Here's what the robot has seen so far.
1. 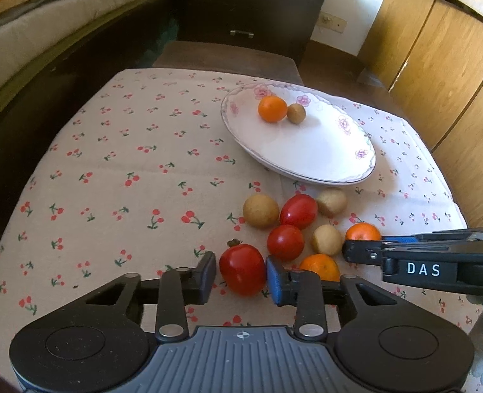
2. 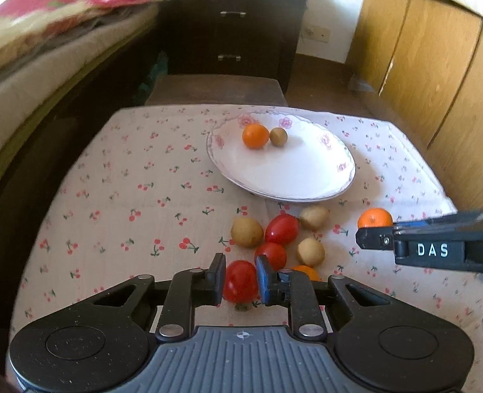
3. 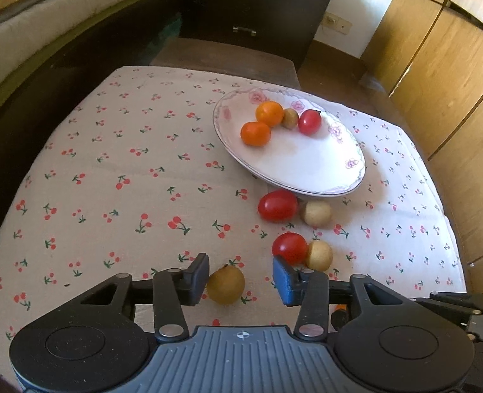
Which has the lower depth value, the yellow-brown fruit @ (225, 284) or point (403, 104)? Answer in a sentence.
Weighing the yellow-brown fruit @ (225, 284) against point (403, 104) for camera distance, the nearer is the yellow-brown fruit @ (225, 284).

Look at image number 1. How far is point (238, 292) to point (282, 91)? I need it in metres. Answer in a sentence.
The distance of point (238, 292) from point (282, 91) is about 0.273 m.

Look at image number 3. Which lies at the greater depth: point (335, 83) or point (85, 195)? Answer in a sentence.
Of the two, point (335, 83) and point (85, 195), the farther is point (335, 83).

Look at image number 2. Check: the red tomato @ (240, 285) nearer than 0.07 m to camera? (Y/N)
N

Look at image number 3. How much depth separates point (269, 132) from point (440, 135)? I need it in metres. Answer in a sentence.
Point (440, 135) is more remote from the camera than point (269, 132) by 0.373 m.

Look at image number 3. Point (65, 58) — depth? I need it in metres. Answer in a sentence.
The camera is separated from point (65, 58) by 0.225 m.

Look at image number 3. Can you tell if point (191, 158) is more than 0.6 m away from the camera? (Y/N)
N

